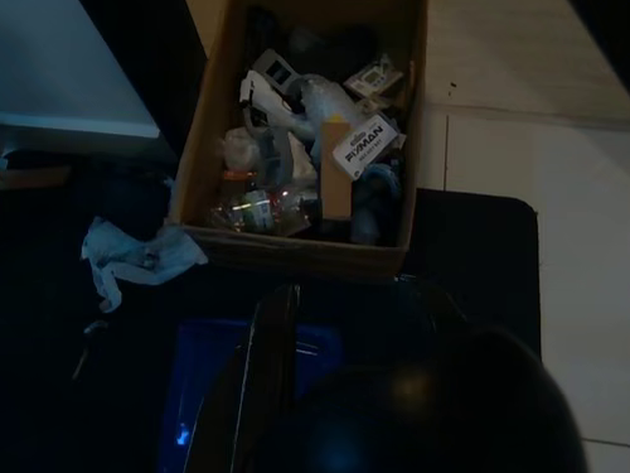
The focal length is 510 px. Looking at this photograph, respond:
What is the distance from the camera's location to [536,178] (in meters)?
0.799

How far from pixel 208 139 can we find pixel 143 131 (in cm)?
12.6

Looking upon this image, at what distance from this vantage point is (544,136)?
822 millimetres

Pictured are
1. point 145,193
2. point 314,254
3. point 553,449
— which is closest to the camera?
point 553,449

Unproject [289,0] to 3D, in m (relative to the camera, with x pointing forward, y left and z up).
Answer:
(0.767, 0.041, 0.368)

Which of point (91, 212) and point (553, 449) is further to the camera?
point (91, 212)

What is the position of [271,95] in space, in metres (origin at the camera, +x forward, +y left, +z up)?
(0.720, 0.064, 0.204)

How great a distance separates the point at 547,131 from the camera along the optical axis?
0.825m

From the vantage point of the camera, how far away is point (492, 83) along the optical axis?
0.849 metres

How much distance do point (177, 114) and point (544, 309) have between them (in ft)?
1.962

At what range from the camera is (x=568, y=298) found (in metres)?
0.742

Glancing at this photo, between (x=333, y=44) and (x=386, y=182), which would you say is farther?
(x=333, y=44)

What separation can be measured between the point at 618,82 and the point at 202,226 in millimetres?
734

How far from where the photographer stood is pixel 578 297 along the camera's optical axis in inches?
29.25

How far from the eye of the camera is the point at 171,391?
0.693 m

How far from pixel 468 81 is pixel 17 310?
0.800 metres

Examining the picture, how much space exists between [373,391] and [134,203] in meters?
0.711

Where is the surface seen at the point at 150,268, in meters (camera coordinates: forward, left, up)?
(0.733, 0.240, -0.046)

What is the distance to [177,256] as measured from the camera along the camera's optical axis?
2.402 feet

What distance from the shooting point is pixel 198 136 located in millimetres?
636

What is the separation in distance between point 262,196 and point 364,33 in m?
0.346

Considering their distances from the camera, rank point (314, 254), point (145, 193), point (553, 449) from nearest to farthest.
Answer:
point (553, 449) → point (314, 254) → point (145, 193)
